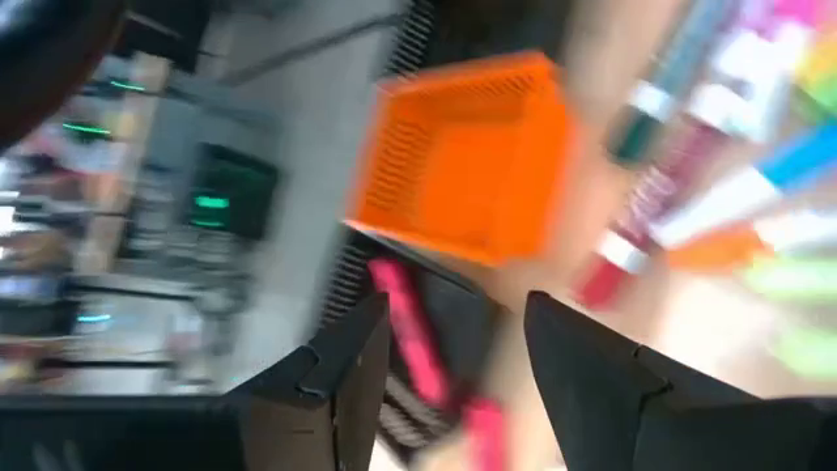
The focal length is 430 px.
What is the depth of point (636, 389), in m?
0.061
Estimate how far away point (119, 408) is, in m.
0.035
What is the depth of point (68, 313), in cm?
265.0
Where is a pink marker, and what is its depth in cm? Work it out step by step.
Location: (408, 321)
Edge pixels: (384, 260), (439, 407)
Size in pixels = sqrt((439 - 384)^2 + (407 - 260)^2) = 157 px
True size: about 11.8 cm
Distance = focal length * true size / size in pixels = 430 * 11.8 / 157 = 32.3 cm
